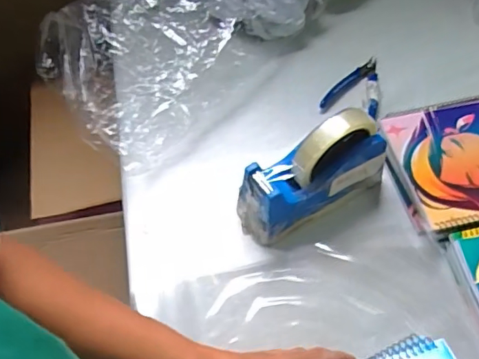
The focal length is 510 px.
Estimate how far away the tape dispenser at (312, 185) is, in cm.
52.4
